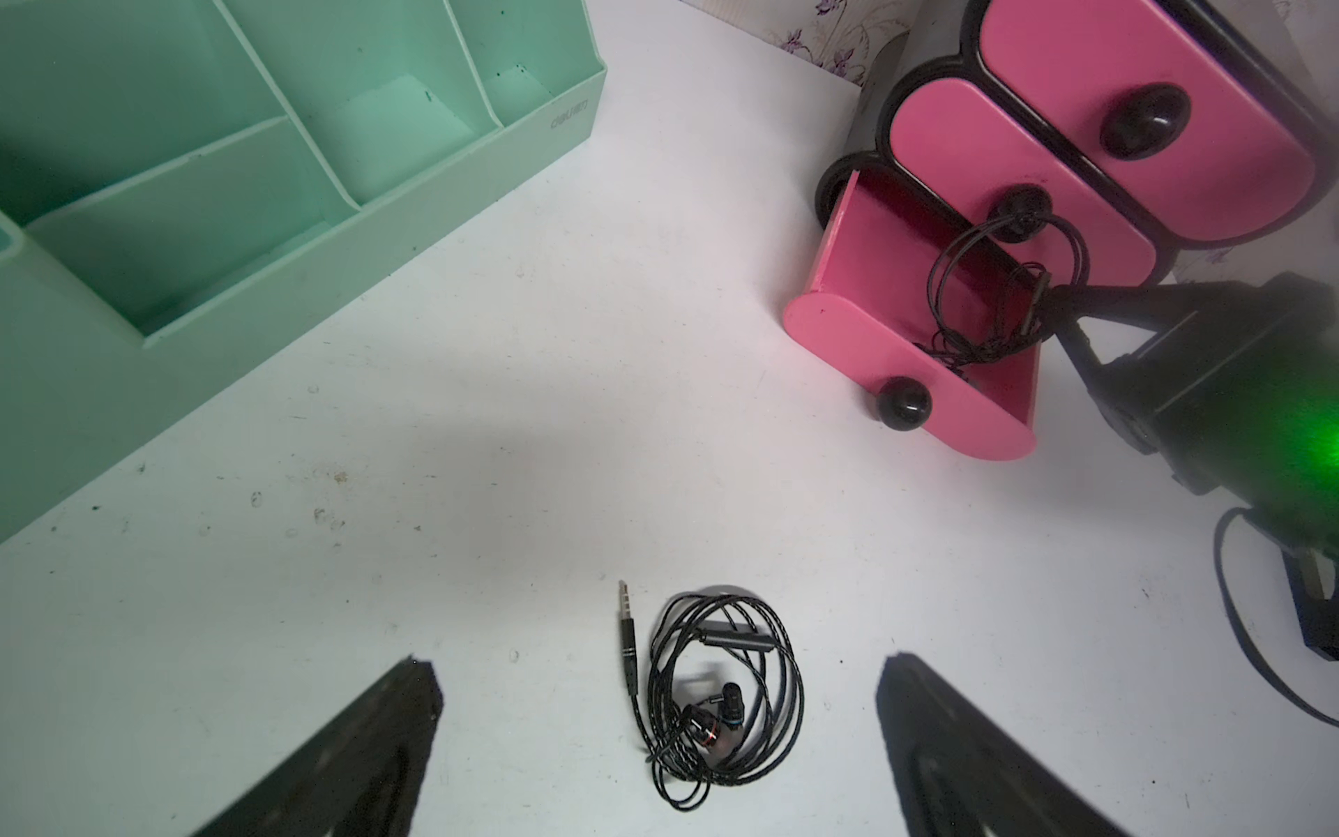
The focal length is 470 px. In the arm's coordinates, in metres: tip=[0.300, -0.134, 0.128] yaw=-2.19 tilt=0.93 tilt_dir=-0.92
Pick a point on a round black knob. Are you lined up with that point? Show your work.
Round black knob: pixel (1146, 120)
Going straight down, the gripper lands at: (558, 653)
Offset right in the picture ≈ 0.221 m
Offset up in the picture ≈ 0.207 m
Picture right, in the arm's axes = (cos(yaw), sin(yaw)) = (cos(-2.19), sin(-2.19)) = (-0.580, -0.814)
Picture up, in the arm's axes = (-sin(yaw), cos(yaw)) = (0.814, -0.580)
Move = offset right × picture right + offset up × picture up = 0.221 × (-0.580, -0.814) + 0.207 × (0.814, -0.580) = (0.040, -0.300) m
Goal = tip + move = (0.300, -0.134) + (0.040, -0.300) = (0.340, -0.434) m
Distance to move = √(0.040² + (-0.300)²) = 0.303 m
Lined up (within 0.02 m)? 0.303 ≥ 0.02, so no
